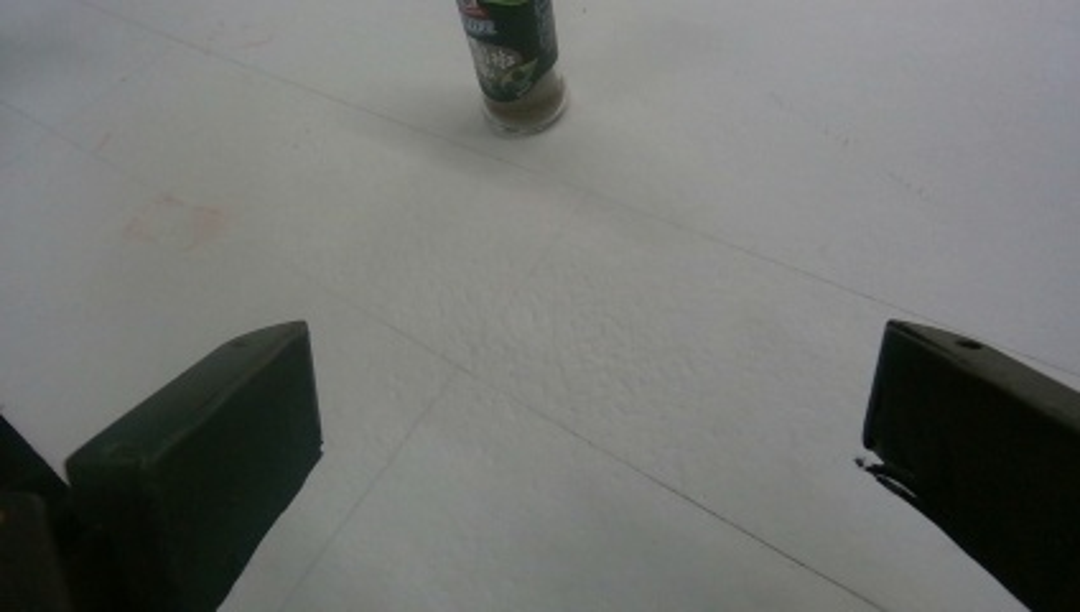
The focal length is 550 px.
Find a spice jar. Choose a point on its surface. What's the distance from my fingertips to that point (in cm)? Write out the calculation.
Where the fingertips would meet: pixel (582, 348), depth: about 11.2 cm
Spice jar: pixel (525, 26), depth: about 21.4 cm
Ahead = object depth - fingertip depth = 21.4 - 11.2 = 10.2 cm
Right of the fingertips: about -1.4 cm
Down from the fingertips: about -11.7 cm
Total distance = sqrt(ahead^2 + right^2 + down^2) = sqrt(10.2^2 + (-1.4)^2 + (-11.7)^2) = 15.6 cm
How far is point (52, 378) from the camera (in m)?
0.224
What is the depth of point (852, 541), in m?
0.152
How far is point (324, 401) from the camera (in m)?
0.200
